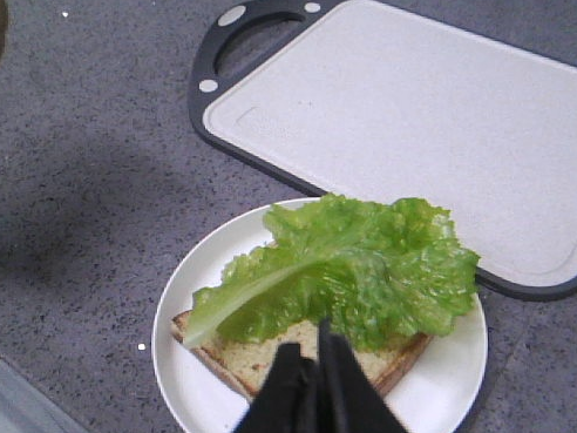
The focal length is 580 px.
Comparing how far the point at <235, 345> and the point at <232, 94> are from the camera, the farther is the point at <232, 94>.
The vector from the point at <88, 151> to the point at <386, 52> has a length of 266 mm.
Seen from the camera, the point at <386, 52> lies at a depth of 514 mm.
